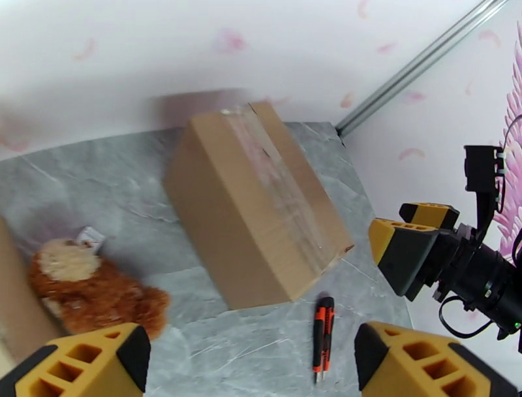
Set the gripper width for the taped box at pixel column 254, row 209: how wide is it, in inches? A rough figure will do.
8 inches
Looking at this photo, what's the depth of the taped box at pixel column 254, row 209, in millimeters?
288 millimeters
